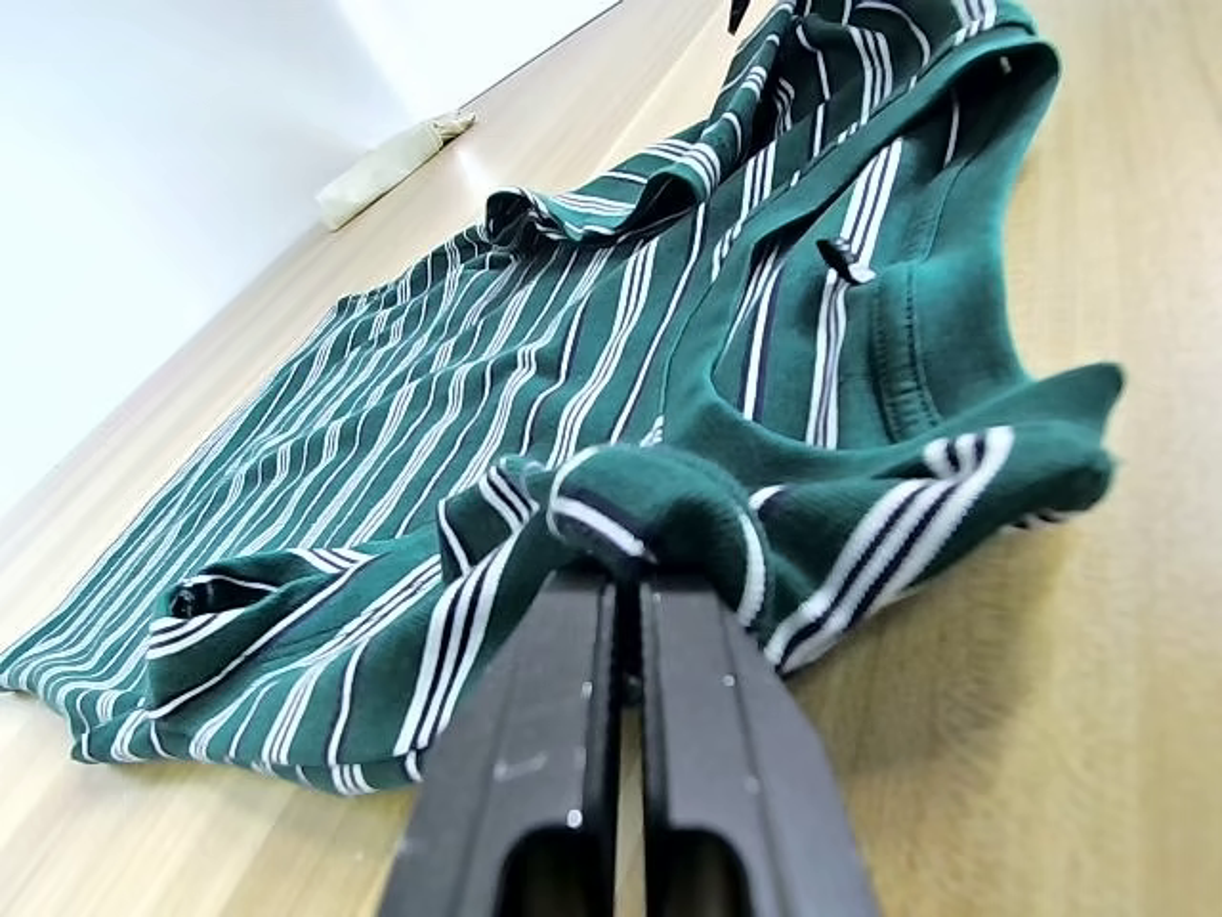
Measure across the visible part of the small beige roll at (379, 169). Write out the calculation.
Physical span ≈ 19.9 cm
Endpoints: (320, 215), (451, 115)
Apparent span = √((451 − 320)² + (215 − 115)²) = 165 px
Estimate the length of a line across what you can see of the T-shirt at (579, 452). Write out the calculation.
Physical span ≈ 33.8 cm
Endpoints: (73, 736), (1003, 216)
Apparent span = √((1003 − 73)² + (736 − 216)²) = 1066 px
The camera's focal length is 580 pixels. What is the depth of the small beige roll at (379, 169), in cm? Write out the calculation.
Distance = focal length × physical span ÷ apparent span = 580 × 19.9 ÷ 165 = 70.0 cm
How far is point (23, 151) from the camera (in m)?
0.556
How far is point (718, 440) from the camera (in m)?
0.129
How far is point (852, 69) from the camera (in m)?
0.233
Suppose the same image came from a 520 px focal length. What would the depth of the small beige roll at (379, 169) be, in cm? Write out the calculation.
Distance = focal length × physical span ÷ apparent span = 520 × 19.9 ÷ 165 = 62.7 cm
